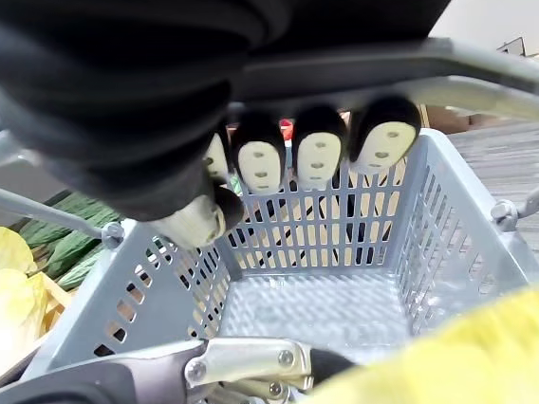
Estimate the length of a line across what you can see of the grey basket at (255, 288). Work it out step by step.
Physical size ≈ 24.5 cm
Endpoints: (33, 359), (488, 215)
Size in the image = √((488 − 33)² + (359 − 215)²) = 477 px
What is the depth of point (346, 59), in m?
0.065
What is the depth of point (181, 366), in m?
0.100
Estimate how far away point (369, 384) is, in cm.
8.9
